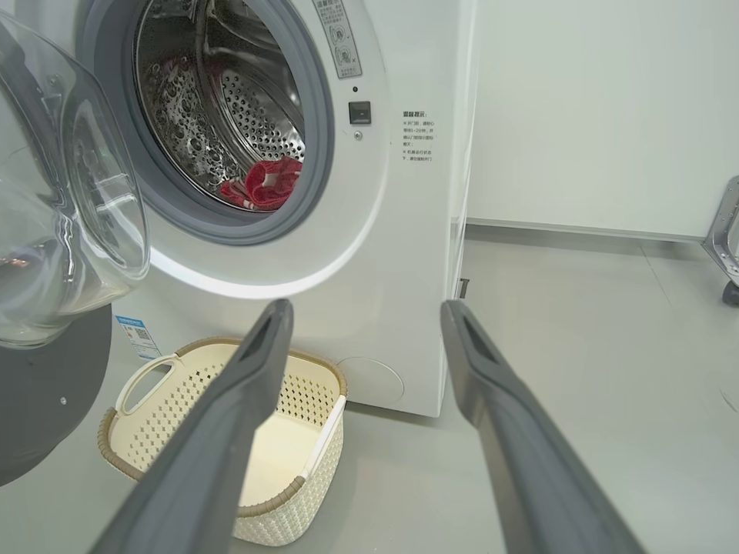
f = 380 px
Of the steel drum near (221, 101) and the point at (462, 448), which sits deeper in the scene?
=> Probably the steel drum near (221, 101).
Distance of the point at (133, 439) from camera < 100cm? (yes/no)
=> yes
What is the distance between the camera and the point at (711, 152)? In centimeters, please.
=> Maybe 77.5cm.
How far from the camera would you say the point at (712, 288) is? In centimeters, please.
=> Roughly 80.6cm.
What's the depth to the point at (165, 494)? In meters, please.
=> Depth: 0.052m.
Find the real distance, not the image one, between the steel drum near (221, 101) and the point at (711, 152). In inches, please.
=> Straight line: 38.0in.
